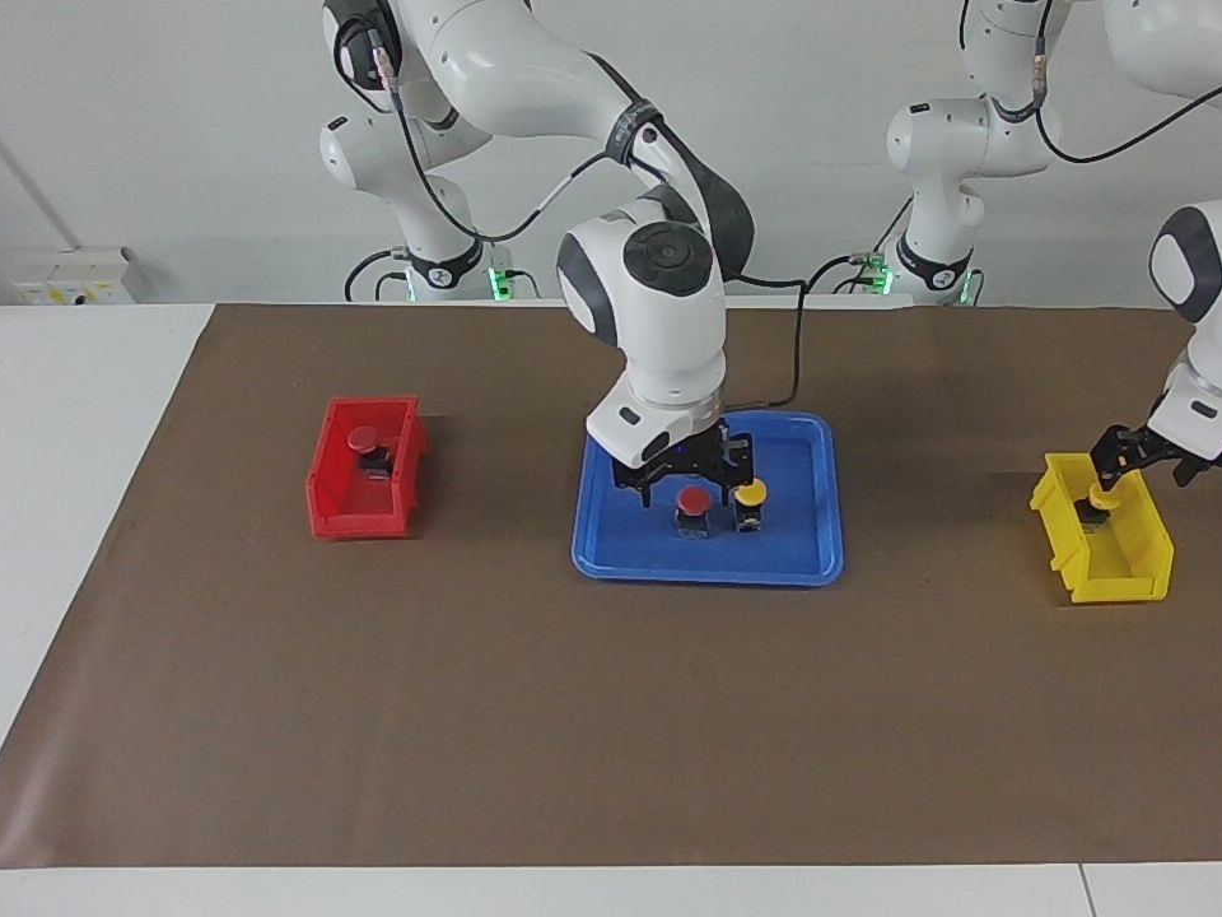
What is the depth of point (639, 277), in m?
0.581
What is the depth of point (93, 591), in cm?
94.2
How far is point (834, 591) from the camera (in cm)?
96.1
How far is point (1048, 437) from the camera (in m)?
1.104
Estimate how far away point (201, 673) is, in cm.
88.8
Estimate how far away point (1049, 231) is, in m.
1.928
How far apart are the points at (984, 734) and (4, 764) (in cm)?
104.9
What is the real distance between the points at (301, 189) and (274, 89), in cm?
23.7
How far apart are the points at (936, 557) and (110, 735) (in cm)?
96.9
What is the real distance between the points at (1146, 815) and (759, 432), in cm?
62.6
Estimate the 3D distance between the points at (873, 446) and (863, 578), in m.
0.210
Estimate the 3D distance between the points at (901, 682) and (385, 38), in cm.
86.9
